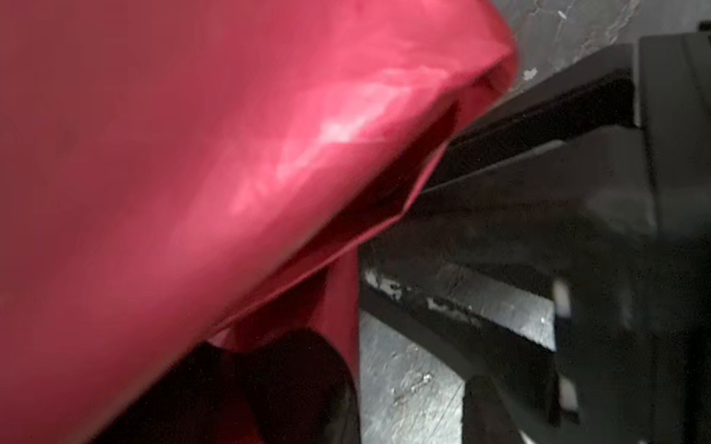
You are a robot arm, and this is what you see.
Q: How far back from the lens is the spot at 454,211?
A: approximately 9.2 cm
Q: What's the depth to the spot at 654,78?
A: approximately 8.6 cm
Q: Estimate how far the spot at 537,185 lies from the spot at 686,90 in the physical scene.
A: approximately 3.3 cm
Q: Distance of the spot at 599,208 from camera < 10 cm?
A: yes
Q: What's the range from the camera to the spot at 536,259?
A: approximately 8.1 cm
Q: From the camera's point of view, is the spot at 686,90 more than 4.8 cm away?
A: yes
